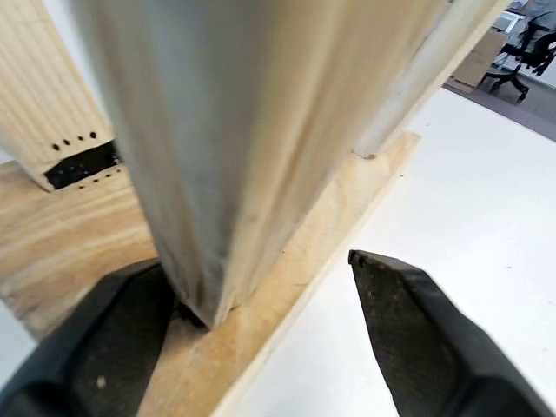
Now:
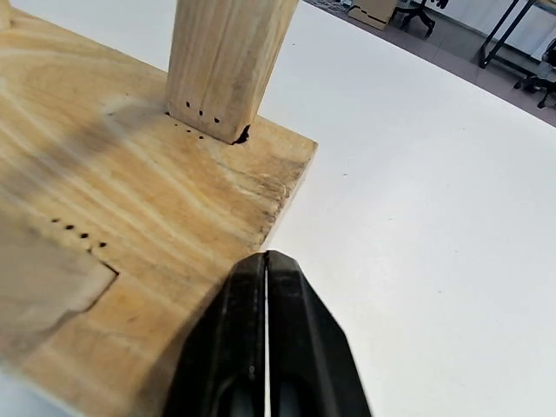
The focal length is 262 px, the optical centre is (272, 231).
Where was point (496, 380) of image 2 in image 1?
out of view
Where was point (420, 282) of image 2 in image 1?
out of view
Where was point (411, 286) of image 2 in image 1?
out of view
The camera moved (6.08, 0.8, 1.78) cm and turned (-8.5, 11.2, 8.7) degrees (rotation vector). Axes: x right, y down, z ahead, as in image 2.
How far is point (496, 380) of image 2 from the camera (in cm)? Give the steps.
In image 1: out of view, so can't triangulate
Estimated depth: about 11.6 cm
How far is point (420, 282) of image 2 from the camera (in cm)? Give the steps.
In image 1: out of view, so can't triangulate
Estimated depth: about 13.7 cm
